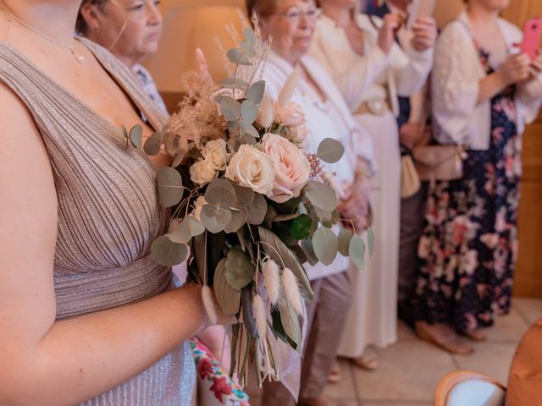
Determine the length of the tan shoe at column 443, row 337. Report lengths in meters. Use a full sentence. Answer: In the real world, the longest dimension of the tan shoe at column 443, row 337 is about 0.24 m.
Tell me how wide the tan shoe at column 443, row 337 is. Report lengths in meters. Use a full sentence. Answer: The tan shoe at column 443, row 337 is approximately 0.09 m in width.
